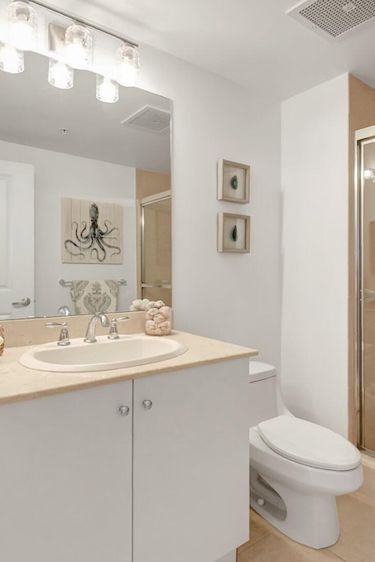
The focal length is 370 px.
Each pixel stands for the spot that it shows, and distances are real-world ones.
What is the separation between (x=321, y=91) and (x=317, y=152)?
0.34 m

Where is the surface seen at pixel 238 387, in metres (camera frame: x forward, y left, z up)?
(1.36, -0.19, -0.40)

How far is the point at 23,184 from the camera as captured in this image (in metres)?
1.51

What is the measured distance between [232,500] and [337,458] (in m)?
0.46

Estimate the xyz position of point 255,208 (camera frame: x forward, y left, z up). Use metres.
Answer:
(2.26, -0.41, 0.43)

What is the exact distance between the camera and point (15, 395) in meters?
0.89

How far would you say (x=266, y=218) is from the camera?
7.61 ft

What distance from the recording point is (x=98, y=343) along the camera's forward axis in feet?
4.90

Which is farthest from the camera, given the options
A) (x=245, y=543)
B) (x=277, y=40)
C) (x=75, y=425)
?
(x=277, y=40)

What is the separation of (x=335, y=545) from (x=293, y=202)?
1808 mm

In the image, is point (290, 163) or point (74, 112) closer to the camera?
point (74, 112)

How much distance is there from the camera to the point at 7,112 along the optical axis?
4.94 ft

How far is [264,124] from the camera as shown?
2.32 meters

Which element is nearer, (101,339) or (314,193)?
(101,339)

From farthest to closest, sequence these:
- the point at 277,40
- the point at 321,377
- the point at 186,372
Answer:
the point at 321,377 → the point at 277,40 → the point at 186,372

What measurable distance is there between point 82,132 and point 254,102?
3.68ft

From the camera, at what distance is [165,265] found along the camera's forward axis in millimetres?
1871

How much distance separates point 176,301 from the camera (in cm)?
191

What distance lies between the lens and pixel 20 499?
0.90m

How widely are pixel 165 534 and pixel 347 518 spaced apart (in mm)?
1058

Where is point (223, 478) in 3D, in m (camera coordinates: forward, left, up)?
(1.31, -0.13, -0.72)

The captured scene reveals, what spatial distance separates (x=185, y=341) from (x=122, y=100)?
44.7 inches

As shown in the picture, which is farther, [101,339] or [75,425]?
[101,339]
